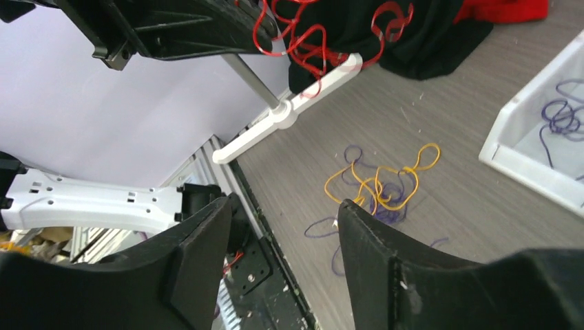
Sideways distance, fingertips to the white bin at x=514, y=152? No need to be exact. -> 0.25 meters right
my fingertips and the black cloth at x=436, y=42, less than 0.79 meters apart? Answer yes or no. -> yes
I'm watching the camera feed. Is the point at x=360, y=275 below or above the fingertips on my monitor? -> below
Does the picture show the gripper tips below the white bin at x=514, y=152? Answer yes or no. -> yes
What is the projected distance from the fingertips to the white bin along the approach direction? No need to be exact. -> 0.14 meters
